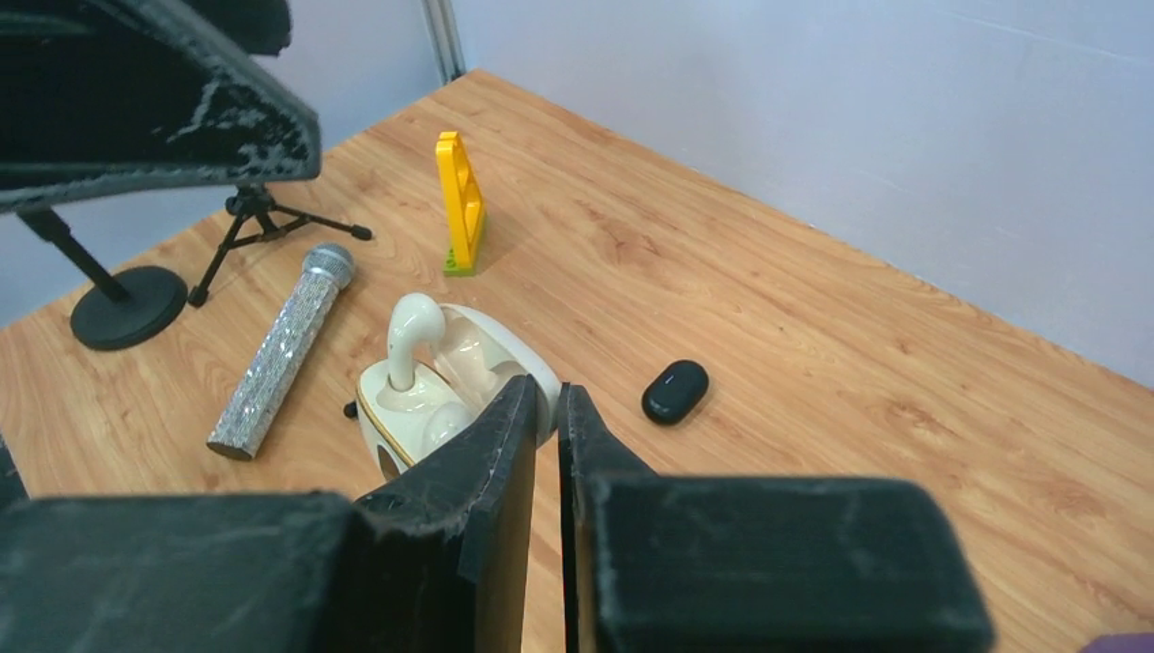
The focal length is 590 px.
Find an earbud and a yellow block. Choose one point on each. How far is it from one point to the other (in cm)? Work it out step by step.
Earbud: at (418, 319), depth ~ 15.3 cm
Yellow block: at (459, 182), depth ~ 55.6 cm
Gap in the image plane ~ 14.8 cm
Depth gap = 55.6 - 15.3 = 40.3 cm
Distance = sqrt(gap in the image plane**2 + depth gap**2) = sqrt(14.8**2 + 40.3**2) = 42.9 cm
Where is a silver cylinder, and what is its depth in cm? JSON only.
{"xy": [253, 404], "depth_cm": 49.3}
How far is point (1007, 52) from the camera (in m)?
0.415
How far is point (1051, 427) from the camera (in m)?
0.466
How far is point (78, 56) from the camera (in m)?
0.083
